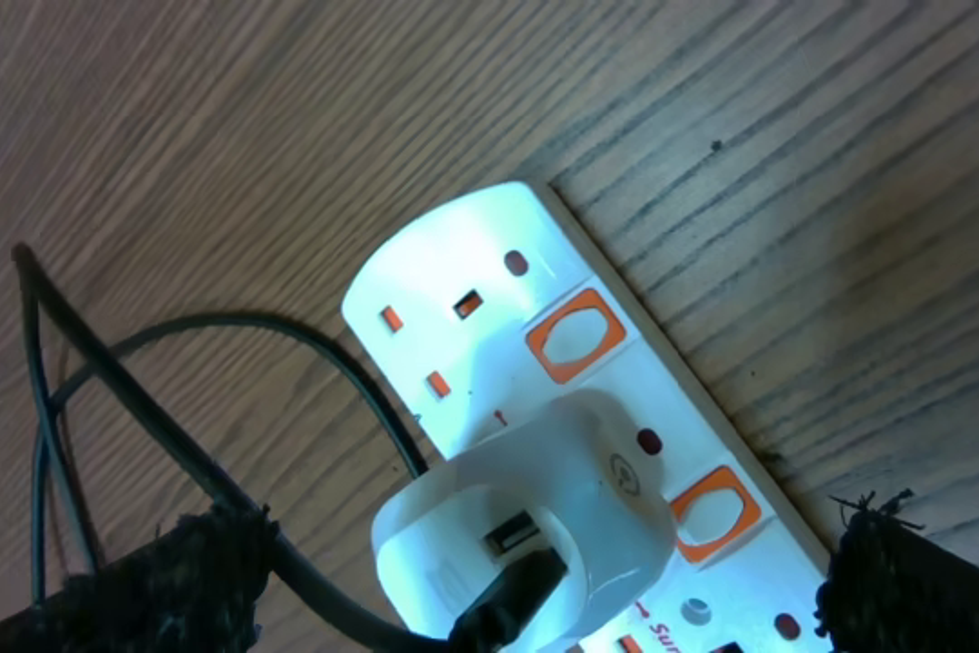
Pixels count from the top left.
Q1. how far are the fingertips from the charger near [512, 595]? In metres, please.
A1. 0.021 metres

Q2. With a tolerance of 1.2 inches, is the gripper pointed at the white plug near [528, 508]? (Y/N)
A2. Y

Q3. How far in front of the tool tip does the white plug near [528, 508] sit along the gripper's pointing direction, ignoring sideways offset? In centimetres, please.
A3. 2.0 centimetres

